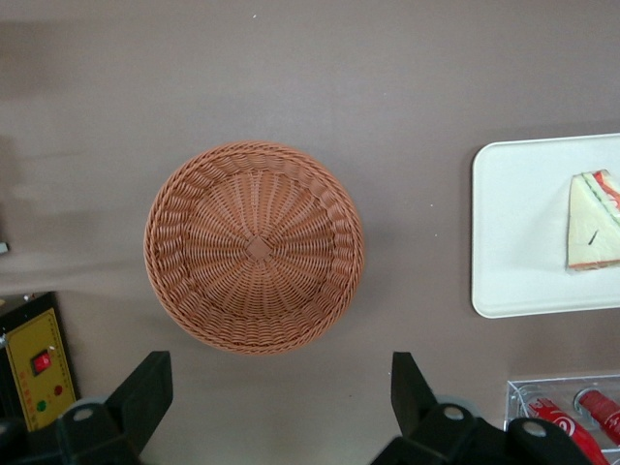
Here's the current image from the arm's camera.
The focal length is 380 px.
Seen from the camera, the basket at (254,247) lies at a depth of 54.2 centimetres.
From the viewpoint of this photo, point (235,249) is 54.4 centimetres away.
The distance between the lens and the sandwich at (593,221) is 51.4 centimetres.
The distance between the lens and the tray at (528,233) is 56.3 centimetres.
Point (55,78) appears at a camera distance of 50.5 centimetres.
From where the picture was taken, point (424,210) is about 55.4 centimetres away.
